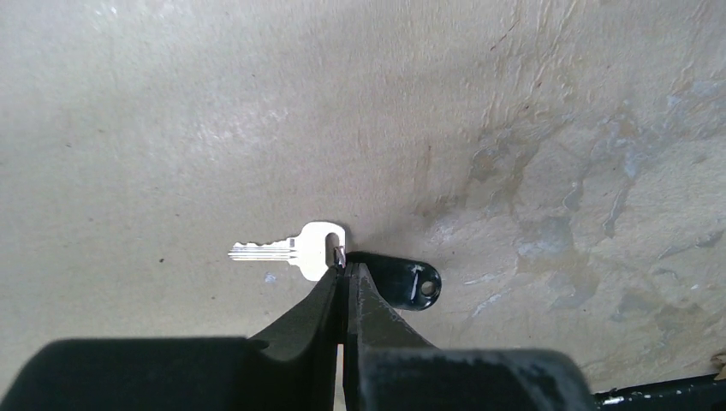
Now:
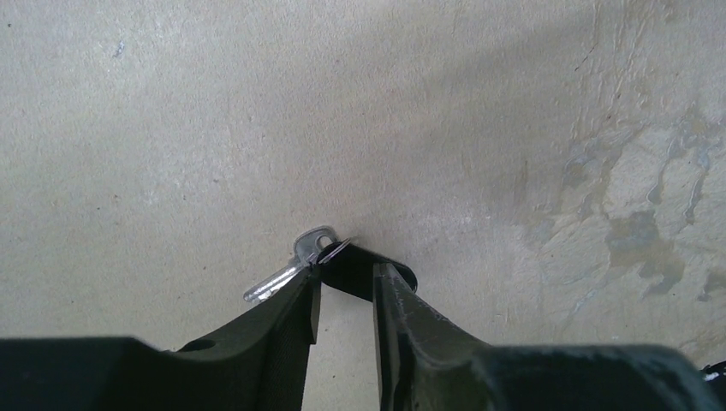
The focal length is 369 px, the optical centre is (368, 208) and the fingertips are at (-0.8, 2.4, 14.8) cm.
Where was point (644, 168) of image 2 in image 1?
[562, 169]
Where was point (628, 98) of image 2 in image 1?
[550, 89]
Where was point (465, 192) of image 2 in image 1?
[360, 172]
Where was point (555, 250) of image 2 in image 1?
[457, 247]
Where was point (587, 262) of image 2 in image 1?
[492, 264]
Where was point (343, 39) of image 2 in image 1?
out of view
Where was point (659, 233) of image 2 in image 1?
[574, 242]
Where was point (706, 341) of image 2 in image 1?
[615, 363]
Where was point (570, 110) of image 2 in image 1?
[482, 95]
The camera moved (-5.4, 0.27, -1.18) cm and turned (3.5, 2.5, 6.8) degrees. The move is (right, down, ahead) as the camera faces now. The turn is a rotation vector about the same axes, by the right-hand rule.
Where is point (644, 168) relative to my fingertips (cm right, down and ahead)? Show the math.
In image 1: (562, 169)
Lens distortion: small
Corrected for the turn = (562, 169) rotated by (-3.5, -2.5, -6.8) degrees = (536, 171)
Disparity in x = 536 − 644 = -108 px
Pixels from centre = 536 − 368 = 168 px
Depth = (focal length × move right − pixels from centre × move ahead) / disparity = (369 × (-5.4) − 168 × (-1.18)) / (-108) = (-1992.6 − (-198.24)) / (-108) = -1794.36 / (-108) = 16.6 cm
Right of the camera ≈ 12.6 cm
Down from the camera ≈ -1.8 cm
From the fingertips = (right, down, depth) − fingertips = (12.6, -1.8, 16.6) − (-0.8, 2.4, 14.8) = (13.4, -4.2, 1.8) cm
Between the fingers? no
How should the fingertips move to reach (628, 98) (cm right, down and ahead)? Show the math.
In image 1: (550, 89)
Lens distortion: small
Corrected for the turn = (550, 89) rotated by (-3.5, -2.5, -6.8) degrees = (514, 97)
Disparity in x = 514 − 628 = -114 px
Pixels from centre = 514 − 368 = 146 px
Depth = (focal length × move right − pixels from centre × move ahead) / disparity = (369 × (-5.4) − 146 × (-1.18)) / (-114) = (-1992.6 − (-172.28)) / (-114) = -1820.32 / (-114) = 16.0 cm
Right of the camera = (x − centre x) × depth / focal length = (628 − 368) × 16.0 / 369 = 11.3 cm
Down from the camera = (y − centre y) × depth / focal length = (98 − 208) × 16.0 / 369 = -4.8 cm
From the fingertips = (right, down, depth) − fingertips = (11.3, -4.8, 16.0) − (-0.8, 2.4, 14.8) = (12.1, -7.2, 1.2) cm
Between the fingers? no
